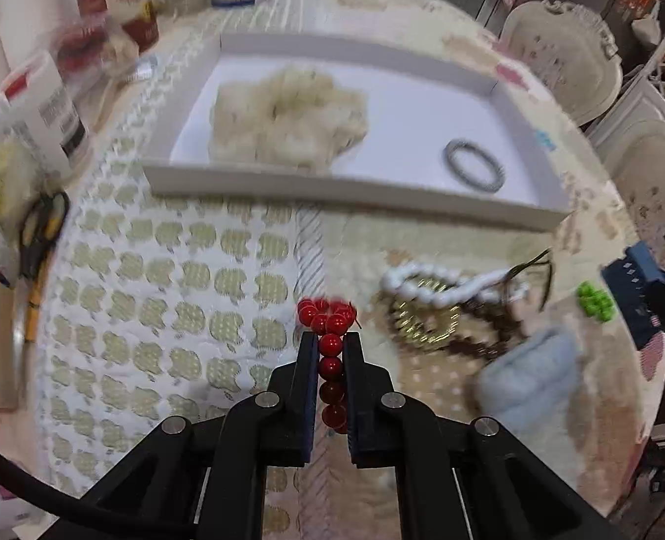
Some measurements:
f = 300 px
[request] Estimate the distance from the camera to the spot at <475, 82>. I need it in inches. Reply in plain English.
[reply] Depth: 11.4 in.
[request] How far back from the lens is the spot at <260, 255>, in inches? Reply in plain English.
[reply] Approximately 7.0 in.
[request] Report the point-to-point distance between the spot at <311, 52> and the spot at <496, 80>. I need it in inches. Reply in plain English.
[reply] Around 9.0 in.
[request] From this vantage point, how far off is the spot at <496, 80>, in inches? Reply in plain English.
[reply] Approximately 11.1 in.
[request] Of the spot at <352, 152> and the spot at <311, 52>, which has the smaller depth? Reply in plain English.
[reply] The nearer one is the spot at <352, 152>.
